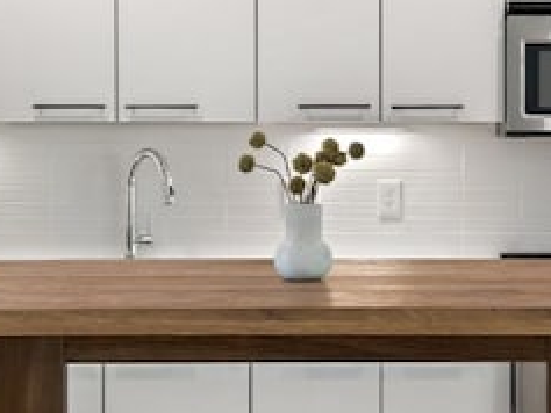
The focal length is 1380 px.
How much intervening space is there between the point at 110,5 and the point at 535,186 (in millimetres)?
1537

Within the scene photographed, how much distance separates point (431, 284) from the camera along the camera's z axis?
99.5 inches

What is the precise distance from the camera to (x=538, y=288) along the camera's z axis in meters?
2.43

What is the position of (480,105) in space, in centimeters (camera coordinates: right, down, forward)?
(65, -32, 432)

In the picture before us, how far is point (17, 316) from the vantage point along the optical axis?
2174mm

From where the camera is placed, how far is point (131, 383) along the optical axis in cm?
420

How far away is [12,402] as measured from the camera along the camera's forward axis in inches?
103

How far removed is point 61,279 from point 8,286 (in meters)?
0.14

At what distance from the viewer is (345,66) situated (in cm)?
435

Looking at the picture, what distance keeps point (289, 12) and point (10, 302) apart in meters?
2.28

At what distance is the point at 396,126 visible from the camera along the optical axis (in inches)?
178

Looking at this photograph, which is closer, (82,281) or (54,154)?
(82,281)

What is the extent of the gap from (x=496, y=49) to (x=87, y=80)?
1301 mm

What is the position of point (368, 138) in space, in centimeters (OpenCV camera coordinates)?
(32, -23, 467)

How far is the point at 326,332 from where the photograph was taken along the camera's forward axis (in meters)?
2.17

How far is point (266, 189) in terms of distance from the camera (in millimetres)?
4710

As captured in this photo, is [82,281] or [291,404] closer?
[82,281]

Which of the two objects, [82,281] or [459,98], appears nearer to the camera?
[82,281]

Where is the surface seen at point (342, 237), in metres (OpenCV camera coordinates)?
(0.23, 0.11, 4.69)

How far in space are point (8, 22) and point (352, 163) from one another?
1.23 metres

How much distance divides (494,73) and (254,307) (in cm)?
233
